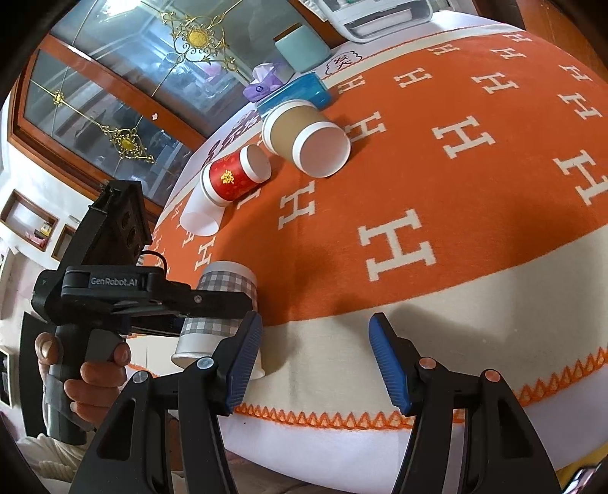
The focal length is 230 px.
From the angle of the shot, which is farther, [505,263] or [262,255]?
[262,255]

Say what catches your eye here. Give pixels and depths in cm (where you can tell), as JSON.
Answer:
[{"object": "printer", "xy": [376, 15]}, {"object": "red cup", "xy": [236, 176], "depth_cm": 26.1}, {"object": "blue case", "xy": [296, 95], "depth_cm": 27.1}]

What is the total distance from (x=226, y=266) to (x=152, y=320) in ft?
0.308

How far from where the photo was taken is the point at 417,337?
11.9cm

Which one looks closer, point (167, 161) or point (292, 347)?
point (292, 347)

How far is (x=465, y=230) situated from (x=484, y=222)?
1.5cm

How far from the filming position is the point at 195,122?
72.7 cm

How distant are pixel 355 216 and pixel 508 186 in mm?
122

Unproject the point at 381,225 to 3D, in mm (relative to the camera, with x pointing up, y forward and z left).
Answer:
(26, 162, -48)

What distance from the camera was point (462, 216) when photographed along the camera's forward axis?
0.128m

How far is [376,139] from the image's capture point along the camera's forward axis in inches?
7.98

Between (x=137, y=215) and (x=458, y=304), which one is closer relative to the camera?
(x=458, y=304)

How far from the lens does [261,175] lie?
26.9 cm

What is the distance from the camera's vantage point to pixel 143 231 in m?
0.181

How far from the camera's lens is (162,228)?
1.957ft

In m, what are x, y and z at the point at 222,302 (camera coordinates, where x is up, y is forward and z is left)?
(-0.027, 0.147, 0.062)

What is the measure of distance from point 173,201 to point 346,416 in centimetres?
76.1

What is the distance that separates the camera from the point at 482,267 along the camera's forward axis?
11.0 cm
